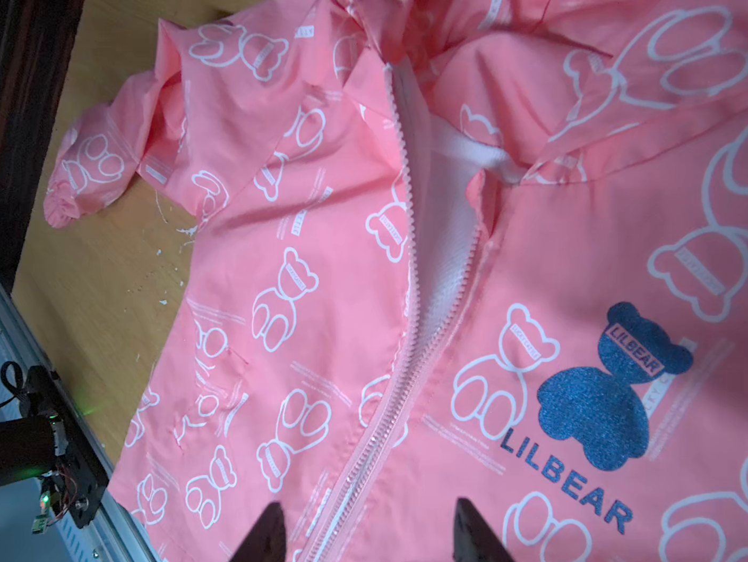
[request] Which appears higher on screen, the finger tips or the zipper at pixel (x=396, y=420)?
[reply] the zipper at pixel (x=396, y=420)
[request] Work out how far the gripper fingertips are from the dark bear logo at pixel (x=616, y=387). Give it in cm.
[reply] ~13.8 cm
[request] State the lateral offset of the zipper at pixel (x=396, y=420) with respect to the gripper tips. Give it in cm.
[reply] 2.4 cm right
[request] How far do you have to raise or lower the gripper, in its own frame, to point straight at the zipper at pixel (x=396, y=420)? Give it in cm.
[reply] 6.2 cm down
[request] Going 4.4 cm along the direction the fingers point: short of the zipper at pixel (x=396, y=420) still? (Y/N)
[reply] Y
